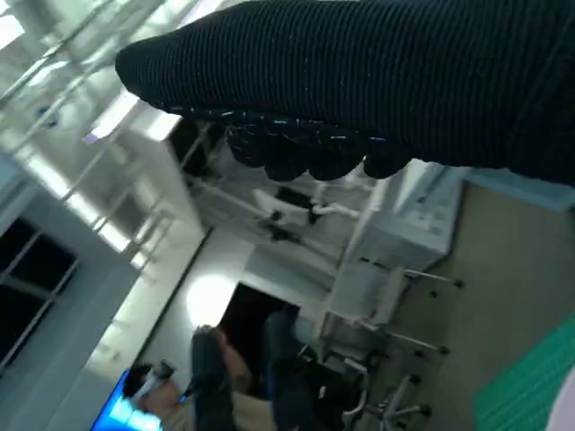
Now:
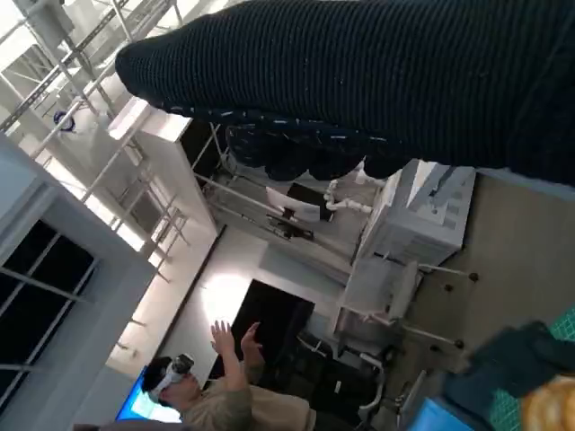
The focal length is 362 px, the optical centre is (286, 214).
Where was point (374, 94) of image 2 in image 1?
on the gripper
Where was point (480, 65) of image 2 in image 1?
on the gripper
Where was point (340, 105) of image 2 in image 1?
on the gripper
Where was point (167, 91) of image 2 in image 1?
on the gripper
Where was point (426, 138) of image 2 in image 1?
on the gripper
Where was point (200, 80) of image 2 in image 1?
on the gripper
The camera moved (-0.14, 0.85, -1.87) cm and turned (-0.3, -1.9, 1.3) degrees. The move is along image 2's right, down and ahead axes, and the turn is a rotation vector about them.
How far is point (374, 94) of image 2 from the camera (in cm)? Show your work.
In image 1: it moves with the camera, so can't triangulate
Depth ≈ 6.8 cm
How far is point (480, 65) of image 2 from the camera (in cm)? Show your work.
In image 1: it moves with the camera, so can't triangulate
Depth ≈ 6.0 cm
